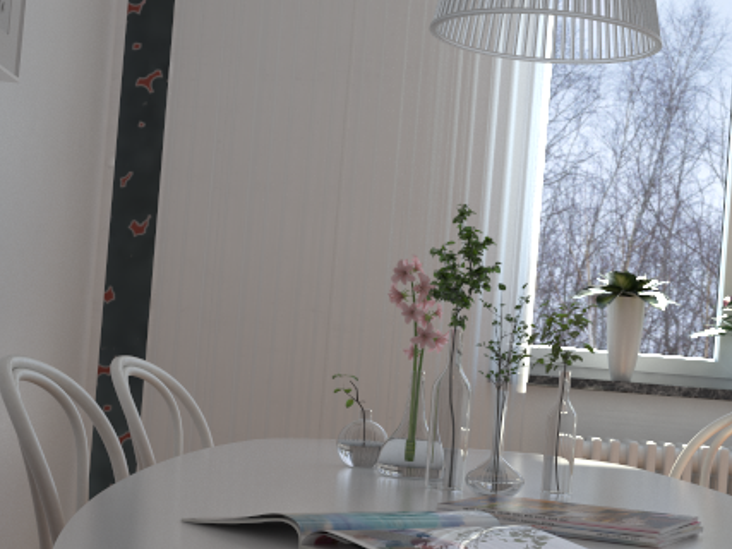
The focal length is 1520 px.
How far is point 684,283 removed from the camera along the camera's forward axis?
4.49m

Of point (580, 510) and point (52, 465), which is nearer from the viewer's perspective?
point (580, 510)

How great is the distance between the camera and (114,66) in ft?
14.1

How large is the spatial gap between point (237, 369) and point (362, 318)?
366mm

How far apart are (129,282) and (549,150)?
1282mm

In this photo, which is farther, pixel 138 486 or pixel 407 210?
pixel 407 210

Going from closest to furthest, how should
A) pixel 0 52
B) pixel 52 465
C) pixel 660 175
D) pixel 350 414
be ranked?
pixel 0 52
pixel 52 465
pixel 350 414
pixel 660 175

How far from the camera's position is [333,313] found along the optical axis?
13.7ft

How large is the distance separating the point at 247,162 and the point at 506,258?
76cm

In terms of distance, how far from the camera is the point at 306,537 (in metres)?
1.44

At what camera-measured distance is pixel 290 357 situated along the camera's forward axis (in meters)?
4.18

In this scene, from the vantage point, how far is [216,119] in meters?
4.20

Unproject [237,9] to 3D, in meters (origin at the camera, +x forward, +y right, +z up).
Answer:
(4.23, -0.35, 0.72)

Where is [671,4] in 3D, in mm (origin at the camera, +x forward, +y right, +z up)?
(4533, 915, 809)

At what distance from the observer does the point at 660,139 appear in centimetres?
451

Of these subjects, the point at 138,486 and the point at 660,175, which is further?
the point at 660,175

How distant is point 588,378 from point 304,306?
871 mm

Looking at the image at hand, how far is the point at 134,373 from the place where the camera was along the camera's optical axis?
9.54ft

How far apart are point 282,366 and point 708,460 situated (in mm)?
1491

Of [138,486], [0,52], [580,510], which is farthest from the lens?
[0,52]

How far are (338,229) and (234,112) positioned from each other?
0.42m

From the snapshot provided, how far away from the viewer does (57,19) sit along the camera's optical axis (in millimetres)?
3594

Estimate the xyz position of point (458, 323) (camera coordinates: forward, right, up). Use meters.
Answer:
(2.20, 0.13, -0.07)
